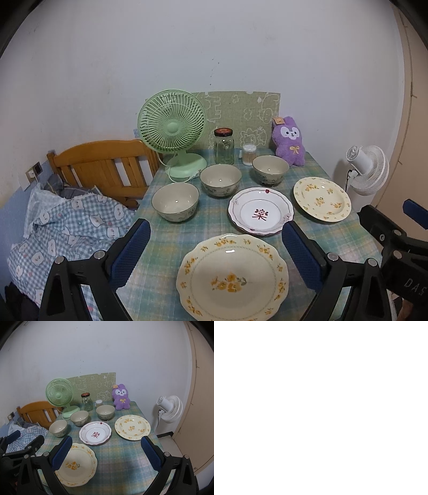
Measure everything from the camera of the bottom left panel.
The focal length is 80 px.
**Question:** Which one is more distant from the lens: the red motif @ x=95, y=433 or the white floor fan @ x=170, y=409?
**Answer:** the white floor fan

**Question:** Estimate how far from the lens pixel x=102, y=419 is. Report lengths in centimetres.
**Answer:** 56.7 cm

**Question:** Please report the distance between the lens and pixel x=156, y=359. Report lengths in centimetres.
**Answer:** 55.3 cm

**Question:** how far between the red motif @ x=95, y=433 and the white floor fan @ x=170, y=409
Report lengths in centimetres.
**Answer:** 69.0 cm

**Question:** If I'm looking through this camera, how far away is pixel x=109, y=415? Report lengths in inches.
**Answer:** 19.6 in

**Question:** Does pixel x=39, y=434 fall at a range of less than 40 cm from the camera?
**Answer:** no

